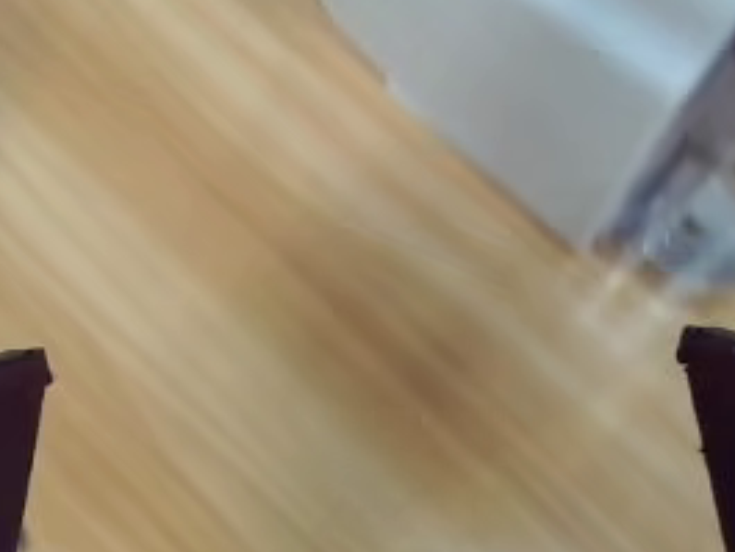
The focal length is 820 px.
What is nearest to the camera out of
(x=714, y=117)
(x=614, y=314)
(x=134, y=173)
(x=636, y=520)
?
(x=714, y=117)

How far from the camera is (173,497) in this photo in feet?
1.179

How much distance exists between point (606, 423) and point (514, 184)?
0.114 meters

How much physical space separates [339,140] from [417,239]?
0.204 ft

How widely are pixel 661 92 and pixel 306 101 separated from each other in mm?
202

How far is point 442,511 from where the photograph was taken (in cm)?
35.2

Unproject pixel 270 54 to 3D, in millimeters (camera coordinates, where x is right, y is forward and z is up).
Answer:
(-47, 422, 107)

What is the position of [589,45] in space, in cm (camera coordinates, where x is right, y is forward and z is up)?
(6.6, 26.1, 6.8)

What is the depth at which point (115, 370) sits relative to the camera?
37.8 cm

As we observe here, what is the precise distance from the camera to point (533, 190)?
37.0 cm

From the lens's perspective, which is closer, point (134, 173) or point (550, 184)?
point (550, 184)

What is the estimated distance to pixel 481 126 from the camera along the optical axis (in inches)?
14.26

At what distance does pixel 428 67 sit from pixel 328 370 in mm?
136

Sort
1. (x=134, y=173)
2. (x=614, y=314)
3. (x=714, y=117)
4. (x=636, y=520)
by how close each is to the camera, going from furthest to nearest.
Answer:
(x=134, y=173) > (x=614, y=314) > (x=636, y=520) > (x=714, y=117)

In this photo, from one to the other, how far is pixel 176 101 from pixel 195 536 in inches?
8.26

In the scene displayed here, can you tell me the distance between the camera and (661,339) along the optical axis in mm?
370

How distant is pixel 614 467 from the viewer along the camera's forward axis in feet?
1.161

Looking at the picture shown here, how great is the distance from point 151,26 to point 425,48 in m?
0.155

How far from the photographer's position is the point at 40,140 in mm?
414

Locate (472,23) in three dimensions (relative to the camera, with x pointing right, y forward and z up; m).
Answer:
(0.037, 0.307, 0.088)

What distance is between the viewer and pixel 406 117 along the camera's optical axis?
40.8 centimetres

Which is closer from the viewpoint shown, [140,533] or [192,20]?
[140,533]
